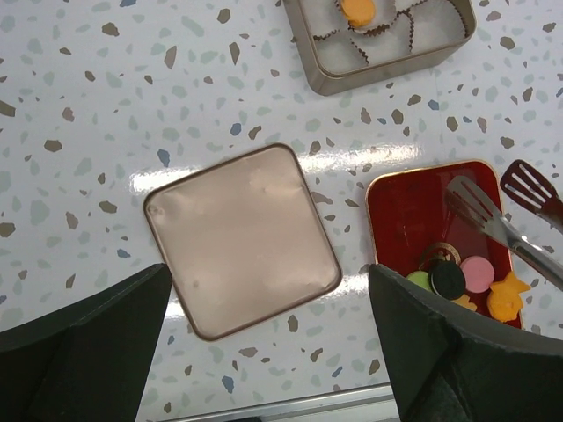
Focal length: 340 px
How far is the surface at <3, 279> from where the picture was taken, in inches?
14.8 in
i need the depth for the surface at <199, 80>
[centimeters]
39.7 cm
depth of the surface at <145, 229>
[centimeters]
39.1 cm
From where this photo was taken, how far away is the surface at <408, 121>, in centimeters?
42.1 cm
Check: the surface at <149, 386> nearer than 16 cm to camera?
No
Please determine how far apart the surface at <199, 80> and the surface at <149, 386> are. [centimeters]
35.8 cm
